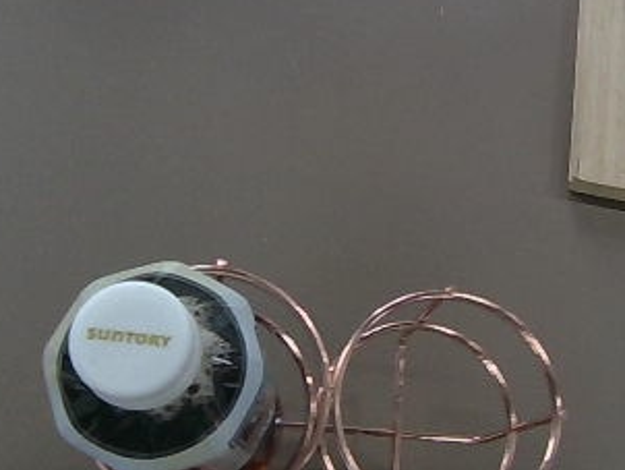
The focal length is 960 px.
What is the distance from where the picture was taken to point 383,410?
50.2cm

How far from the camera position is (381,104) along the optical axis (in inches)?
22.66

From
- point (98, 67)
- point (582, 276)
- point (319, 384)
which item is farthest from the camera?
point (98, 67)

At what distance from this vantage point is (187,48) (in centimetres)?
58.3

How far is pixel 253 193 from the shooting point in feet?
1.797

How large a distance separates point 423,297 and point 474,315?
0.102 feet

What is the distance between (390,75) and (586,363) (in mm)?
208

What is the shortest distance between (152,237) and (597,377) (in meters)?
0.254

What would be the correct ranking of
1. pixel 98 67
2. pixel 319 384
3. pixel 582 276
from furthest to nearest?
pixel 98 67, pixel 582 276, pixel 319 384

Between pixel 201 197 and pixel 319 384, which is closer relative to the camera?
pixel 319 384

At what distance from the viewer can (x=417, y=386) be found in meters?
0.508

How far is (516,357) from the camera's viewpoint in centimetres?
51.7

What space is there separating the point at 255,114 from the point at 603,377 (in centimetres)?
24.8

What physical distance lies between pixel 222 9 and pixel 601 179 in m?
0.250

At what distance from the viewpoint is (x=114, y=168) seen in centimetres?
54.9

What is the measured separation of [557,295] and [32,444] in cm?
28.4

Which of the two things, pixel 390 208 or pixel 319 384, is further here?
pixel 390 208

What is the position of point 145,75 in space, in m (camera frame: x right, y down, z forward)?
(-0.095, -0.092, 0.574)

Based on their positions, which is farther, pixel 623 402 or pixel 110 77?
pixel 110 77

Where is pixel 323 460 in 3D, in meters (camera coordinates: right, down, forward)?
(0.006, 0.113, 0.486)

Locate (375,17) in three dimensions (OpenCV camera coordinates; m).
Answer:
(0.039, -0.136, 0.601)

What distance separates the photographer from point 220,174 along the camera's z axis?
551mm

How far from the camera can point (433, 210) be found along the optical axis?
1.803ft
